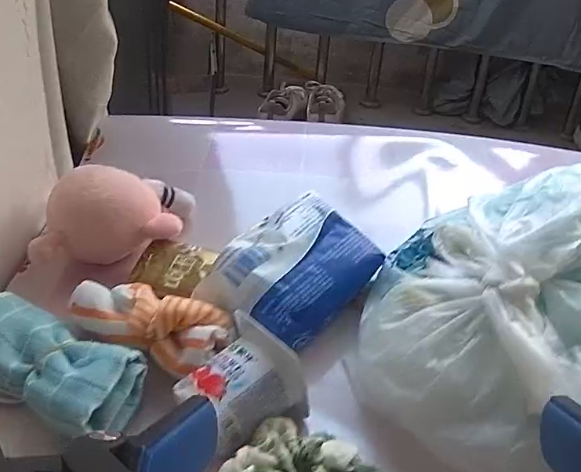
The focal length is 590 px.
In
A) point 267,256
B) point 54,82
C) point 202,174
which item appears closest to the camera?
point 267,256

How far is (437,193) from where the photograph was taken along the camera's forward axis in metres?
0.554

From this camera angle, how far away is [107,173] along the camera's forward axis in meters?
0.444

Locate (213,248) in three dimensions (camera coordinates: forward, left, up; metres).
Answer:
(0.484, 0.064, -0.010)

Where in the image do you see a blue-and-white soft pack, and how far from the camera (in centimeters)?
[299, 267], 39.5 centimeters

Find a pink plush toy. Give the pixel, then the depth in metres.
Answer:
(107, 216), 0.433 metres

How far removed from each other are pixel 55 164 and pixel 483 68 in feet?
4.310

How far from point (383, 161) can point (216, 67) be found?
113.3 cm

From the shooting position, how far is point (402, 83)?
163.9 cm

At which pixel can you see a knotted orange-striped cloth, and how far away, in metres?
(162,322), 0.369 metres

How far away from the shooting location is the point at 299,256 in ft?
1.314

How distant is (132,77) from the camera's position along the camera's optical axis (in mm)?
833

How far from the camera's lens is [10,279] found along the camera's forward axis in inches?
18.08

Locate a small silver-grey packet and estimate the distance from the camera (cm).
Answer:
(248,389), 31.9 cm

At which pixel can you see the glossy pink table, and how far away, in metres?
(295,157), 0.593 metres

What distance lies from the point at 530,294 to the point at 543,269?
0.022 m

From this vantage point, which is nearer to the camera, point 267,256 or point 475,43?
point 267,256

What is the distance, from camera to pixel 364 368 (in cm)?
35.4

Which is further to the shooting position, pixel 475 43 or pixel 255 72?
pixel 255 72

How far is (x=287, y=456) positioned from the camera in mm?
295

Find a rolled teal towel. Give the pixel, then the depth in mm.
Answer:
(56,369), 335 mm

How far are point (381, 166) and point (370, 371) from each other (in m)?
0.289

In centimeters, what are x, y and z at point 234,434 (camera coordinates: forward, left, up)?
(31.0, 3.4, -10.9)
